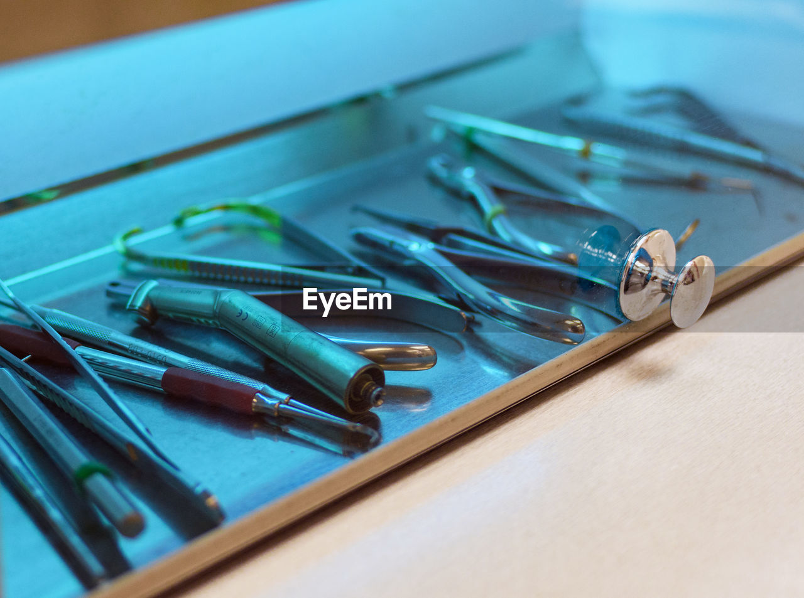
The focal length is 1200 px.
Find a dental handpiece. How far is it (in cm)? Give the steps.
Position in the image: (267, 338)
Edges: (141, 282), (382, 388)
Size in pixels = sqrt((382 - 141)**2 + (388 - 282)**2) = 263 px
Actual size ~ 8.4 cm
Depth = focal length * actual size / size in pixels = 1200 * 8.4 / 263 = 38.3 cm
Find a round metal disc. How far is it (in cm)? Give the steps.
Position in the image: (651, 291)
Edges: (631, 319), (662, 229)
Size in pixels = sqrt((662 - 631)**2 + (319 - 229)**2) = 95 px
Actual size ~ 3.2 cm
Depth = focal length * actual size / size in pixels = 1200 * 3.2 / 95 = 40.4 cm
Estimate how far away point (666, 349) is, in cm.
41.8
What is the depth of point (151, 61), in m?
0.536
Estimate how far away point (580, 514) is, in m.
0.348
